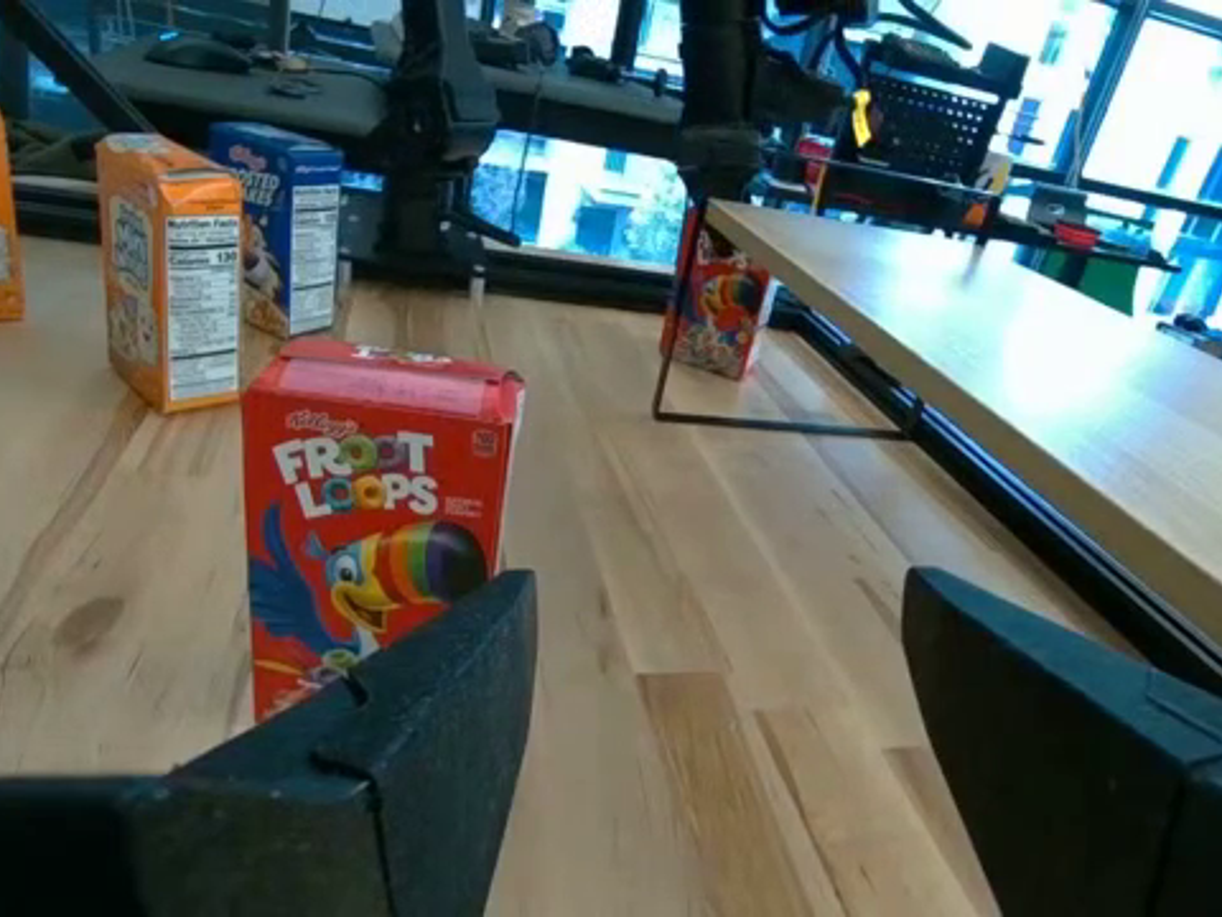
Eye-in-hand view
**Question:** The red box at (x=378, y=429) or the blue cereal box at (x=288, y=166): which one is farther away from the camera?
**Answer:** the blue cereal box

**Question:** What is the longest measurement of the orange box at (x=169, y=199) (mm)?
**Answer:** ~135 millimeters

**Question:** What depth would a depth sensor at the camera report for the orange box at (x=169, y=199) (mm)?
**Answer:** ~382 millimeters

